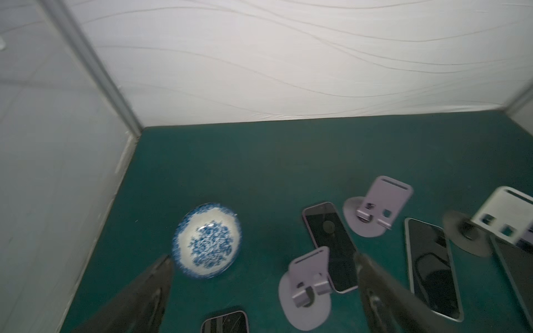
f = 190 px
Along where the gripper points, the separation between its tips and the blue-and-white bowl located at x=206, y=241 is 19 centimeters.
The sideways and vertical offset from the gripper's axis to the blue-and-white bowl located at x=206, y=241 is 11 centimeters left and 20 centimeters down.
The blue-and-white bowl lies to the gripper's left.
